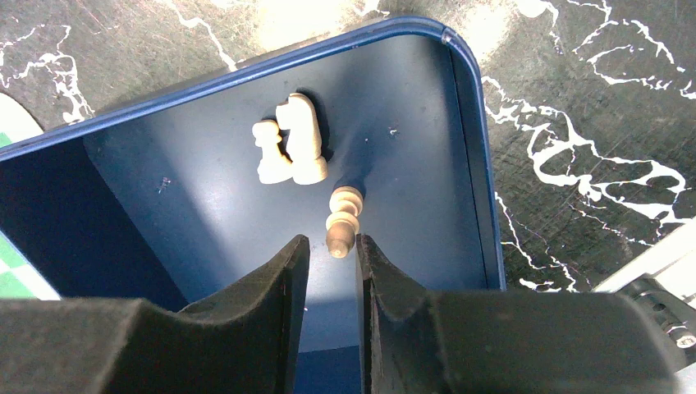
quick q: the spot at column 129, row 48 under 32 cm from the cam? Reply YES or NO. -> YES
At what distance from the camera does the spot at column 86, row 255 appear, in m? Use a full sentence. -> The depth of the spot at column 86, row 255 is 0.167 m.
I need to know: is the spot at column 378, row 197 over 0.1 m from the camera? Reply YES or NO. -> YES
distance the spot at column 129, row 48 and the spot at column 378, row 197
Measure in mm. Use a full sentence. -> Measured in 3D, the distance from the spot at column 129, row 48 to the spot at column 378, row 197 is 132 mm.
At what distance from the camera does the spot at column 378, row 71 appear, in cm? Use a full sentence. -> The spot at column 378, row 71 appears at a camera distance of 14.9 cm.
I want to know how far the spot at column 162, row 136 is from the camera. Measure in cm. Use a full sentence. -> The depth of the spot at column 162, row 136 is 17.2 cm.
